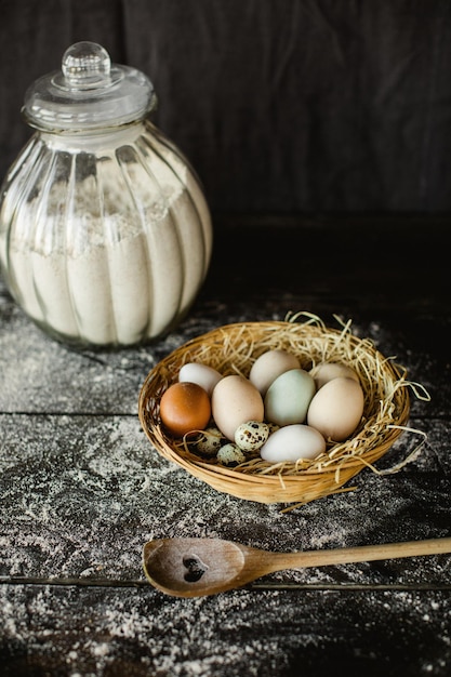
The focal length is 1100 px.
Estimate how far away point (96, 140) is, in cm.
106.7
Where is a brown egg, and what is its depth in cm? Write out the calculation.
Location: (185, 409)
Edges: (173, 435), (196, 383)
Size in pixels = sqrt((196 - 173)**2 + (435 - 383)**2) = 57 px
Real size ~ 5.0 cm
Depth = focal length * real size / size in pixels = 1100 * 5.0 / 57 = 96.5 cm
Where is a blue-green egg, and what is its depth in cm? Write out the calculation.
Location: (289, 397)
Edges: (273, 422), (306, 371)
Size in pixels = sqrt((306 - 273)**2 + (422 - 371)**2) = 61 px
Real size ~ 5.5 cm
Depth = focal length * real size / size in pixels = 1100 * 5.5 / 61 = 99.2 cm
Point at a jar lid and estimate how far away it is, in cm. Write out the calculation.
Location: (88, 93)
Edges: (24, 102), (153, 85)
Size in pixels = sqrt((153 - 24)**2 + (102 - 85)**2) = 130 px
Real size ~ 12.5 cm
Depth = focal length * real size / size in pixels = 1100 * 12.5 / 130 = 105.8 cm
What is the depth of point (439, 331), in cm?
120.3
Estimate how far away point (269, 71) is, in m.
1.32
